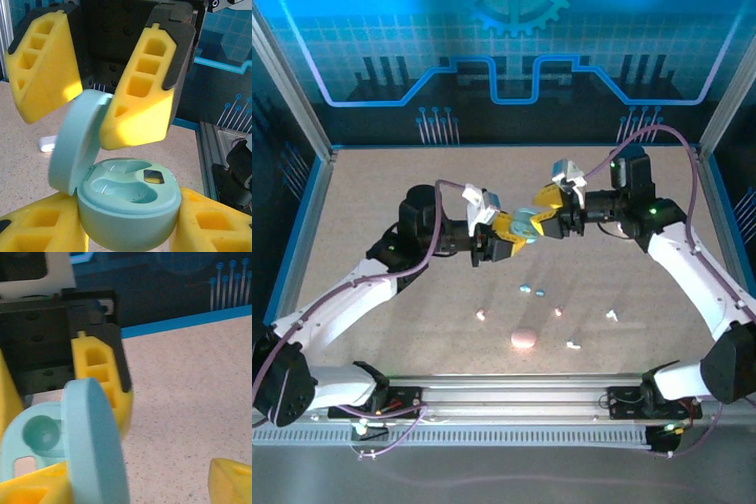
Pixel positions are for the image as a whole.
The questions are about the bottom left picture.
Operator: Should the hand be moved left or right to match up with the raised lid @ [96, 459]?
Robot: Left
